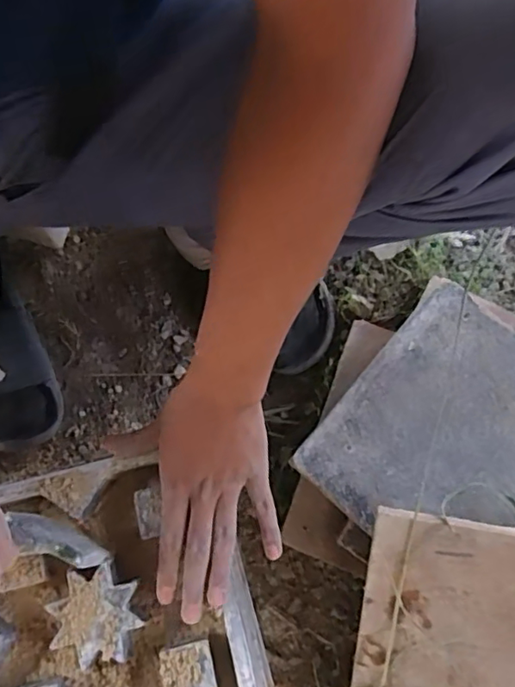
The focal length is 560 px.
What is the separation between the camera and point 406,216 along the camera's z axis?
1.141 ft

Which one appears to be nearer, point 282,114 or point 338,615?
point 282,114

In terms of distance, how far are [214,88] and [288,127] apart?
0.414 feet

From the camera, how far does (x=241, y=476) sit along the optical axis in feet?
1.466

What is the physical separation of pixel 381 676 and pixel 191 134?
0.472m

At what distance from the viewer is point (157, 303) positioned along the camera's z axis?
25.95 inches

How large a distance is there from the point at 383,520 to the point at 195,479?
0.163 metres

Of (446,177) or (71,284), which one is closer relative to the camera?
(446,177)

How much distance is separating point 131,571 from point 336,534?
20.1 centimetres

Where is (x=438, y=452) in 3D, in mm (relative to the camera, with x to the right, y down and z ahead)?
(170, 102, 537)

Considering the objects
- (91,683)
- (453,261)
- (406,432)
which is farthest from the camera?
(453,261)

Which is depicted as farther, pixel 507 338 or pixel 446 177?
pixel 507 338

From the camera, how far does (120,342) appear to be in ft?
2.148

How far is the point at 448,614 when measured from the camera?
480 millimetres

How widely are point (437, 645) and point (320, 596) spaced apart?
0.399 ft

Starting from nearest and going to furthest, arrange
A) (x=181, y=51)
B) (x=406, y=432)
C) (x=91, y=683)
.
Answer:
(x=181, y=51) < (x=91, y=683) < (x=406, y=432)

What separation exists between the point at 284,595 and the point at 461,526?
0.646 ft

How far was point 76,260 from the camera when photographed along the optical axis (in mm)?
671

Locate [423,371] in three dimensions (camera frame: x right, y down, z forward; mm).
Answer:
(162, 27, 557)

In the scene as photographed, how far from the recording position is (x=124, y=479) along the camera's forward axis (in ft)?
1.671

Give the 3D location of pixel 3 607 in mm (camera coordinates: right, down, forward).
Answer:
(-215, 222, 477)

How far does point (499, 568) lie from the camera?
1.532 feet

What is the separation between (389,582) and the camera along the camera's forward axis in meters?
0.479
